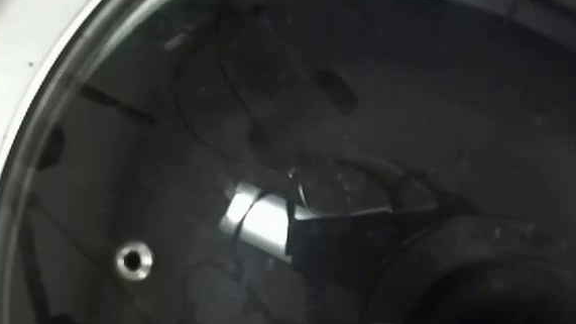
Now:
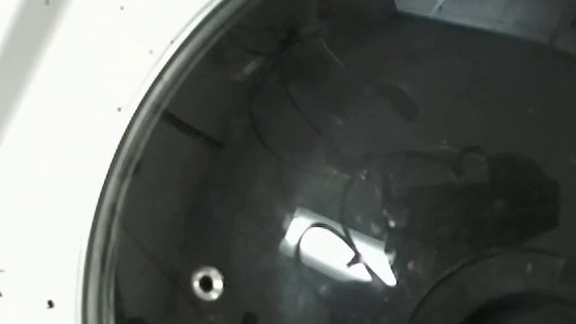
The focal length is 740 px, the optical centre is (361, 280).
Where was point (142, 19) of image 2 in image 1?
hidden
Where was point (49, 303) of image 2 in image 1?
out of view
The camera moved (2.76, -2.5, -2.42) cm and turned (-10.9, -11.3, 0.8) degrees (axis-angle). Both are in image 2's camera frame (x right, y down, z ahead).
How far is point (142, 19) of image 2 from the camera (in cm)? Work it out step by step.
Match in image 1: hidden, so can't triangulate
Depth ≈ 31.4 cm
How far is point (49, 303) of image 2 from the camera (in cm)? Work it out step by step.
Match in image 1: out of view, so can't triangulate
Depth ≈ 34.7 cm
